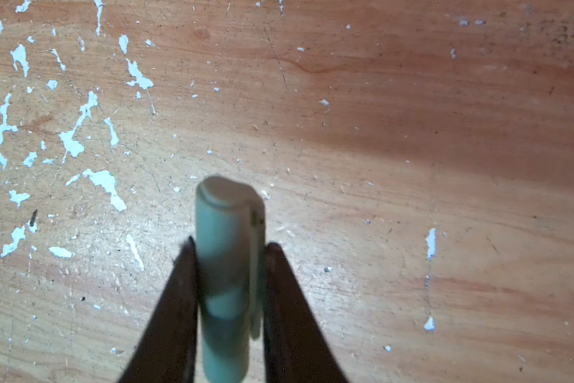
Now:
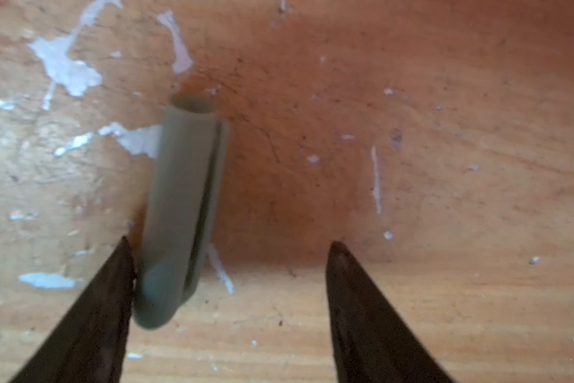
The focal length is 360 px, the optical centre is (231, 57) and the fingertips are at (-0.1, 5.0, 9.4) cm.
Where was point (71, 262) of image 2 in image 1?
[69, 242]
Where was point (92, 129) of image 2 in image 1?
[80, 172]
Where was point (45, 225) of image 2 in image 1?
[61, 221]
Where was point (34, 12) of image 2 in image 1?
[61, 121]
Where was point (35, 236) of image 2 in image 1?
[57, 227]
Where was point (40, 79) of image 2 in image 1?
[62, 149]
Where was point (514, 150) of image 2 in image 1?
[290, 186]
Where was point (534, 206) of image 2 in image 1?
[315, 226]
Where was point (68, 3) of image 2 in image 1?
[73, 117]
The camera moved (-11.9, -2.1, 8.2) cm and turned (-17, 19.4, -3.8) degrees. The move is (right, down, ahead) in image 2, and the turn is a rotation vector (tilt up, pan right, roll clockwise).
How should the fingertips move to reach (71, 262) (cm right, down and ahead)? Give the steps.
Same point in image 1: (69, 242)
Lens distortion: small
Without the rotation = (69, 242) rotated by (17, -19.4, 3.8) degrees = (-92, 132)
Disparity in x = -92 − 71 = -163 px
Pixels from centre = -92 − 231 = -323 px
Depth = (focal length × move right − pixels from centre × move ahead) / disparity = (360 × (-11.9) − (-323) × 8.2) / (-163) = (-4284 − (-2648.6)) / (-163) = -1635.4 / (-163) = 10.0 cm
Right of the camera ≈ -4.4 cm
Down from the camera ≈ 5.3 cm
From the fingertips = (right, down, depth) − fingertips = (-4.4, 5.3, 10.0) − (-0.1, 5.0, 9.4) = (-4.3, 0.3, 0.6) cm
Between the fingers? maybe
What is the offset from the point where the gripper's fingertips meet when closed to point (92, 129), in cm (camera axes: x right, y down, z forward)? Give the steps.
Same point in image 1: (80, 172)
Lens distortion: small
Without the rotation = (80, 172) rotated by (17, -19.4, 3.8) degrees = (-87, 57)
Disparity in x = -87 − 92 = -179 px
Pixels from centre = -87 − 231 = -318 px
Depth = (focal length × move right − pixels from centre × move ahead) / disparity = (360 × (-11.9) − (-318) × 8.2) / (-179) = (-4284 − (-2607.6)) / (-179) = -1676.4 / (-179) = 9.4 cm
Right of the camera ≈ -3.6 cm
Down from the camera ≈ 1.7 cm
From the fingertips = (right, down, depth) − fingertips = (-3.6, 1.7, 9.4) − (-0.1, 5.0, 9.4) = (-3.5, -3.3, 0.0) cm
Between the fingers? no
